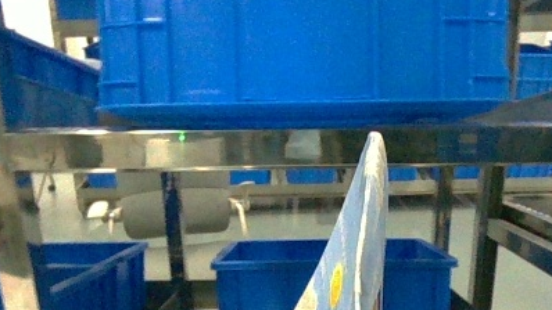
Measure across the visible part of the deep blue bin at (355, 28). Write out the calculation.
Actual span ≈ 39.2 cm
Opposite edges: (100, 33), (505, 26)
Span in pixels = √((505 - 100)² + (33 - 26)²) = 405 px
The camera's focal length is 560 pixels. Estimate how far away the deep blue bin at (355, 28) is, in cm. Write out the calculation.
Depth = focal length × actual span / span in pixels = 560 × 39.2 / 405 = 54.2 cm
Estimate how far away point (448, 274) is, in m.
1.054
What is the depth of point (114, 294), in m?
1.114
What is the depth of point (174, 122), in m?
0.569
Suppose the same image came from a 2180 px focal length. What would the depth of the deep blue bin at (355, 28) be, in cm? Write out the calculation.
Depth = focal length × actual span / span in pixels = 2180 × 39.2 / 405 = 211.0 cm
